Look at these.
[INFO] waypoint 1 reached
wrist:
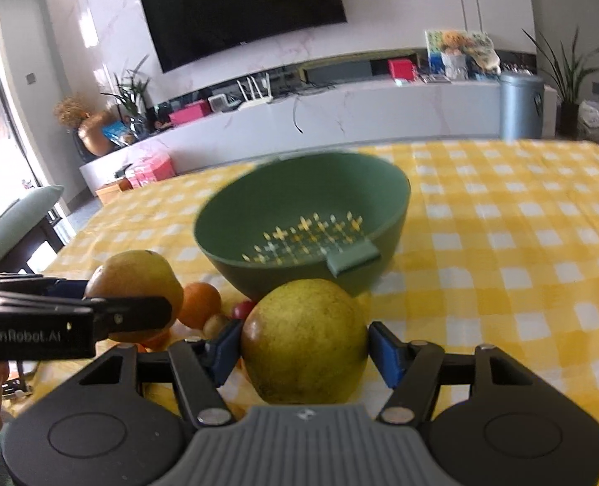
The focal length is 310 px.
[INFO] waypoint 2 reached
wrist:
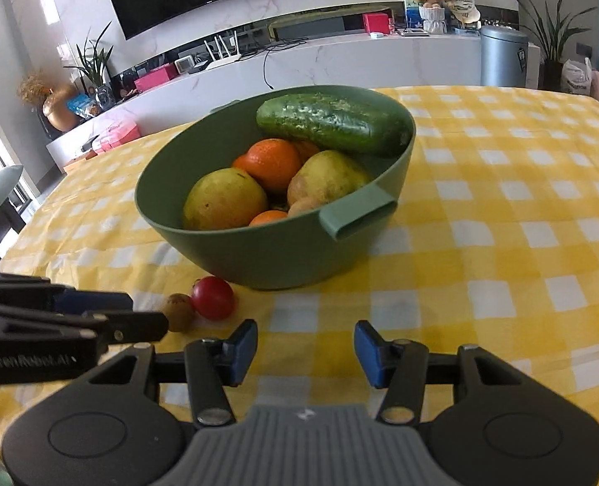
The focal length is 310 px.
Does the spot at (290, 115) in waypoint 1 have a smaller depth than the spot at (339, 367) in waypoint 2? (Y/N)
N

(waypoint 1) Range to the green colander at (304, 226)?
0.373 m

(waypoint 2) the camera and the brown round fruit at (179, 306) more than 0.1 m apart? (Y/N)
Y

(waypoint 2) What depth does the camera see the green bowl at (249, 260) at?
0.157 m

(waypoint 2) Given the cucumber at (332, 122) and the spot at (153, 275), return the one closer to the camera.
the cucumber at (332, 122)

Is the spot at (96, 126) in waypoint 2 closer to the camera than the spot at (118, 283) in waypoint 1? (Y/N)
N

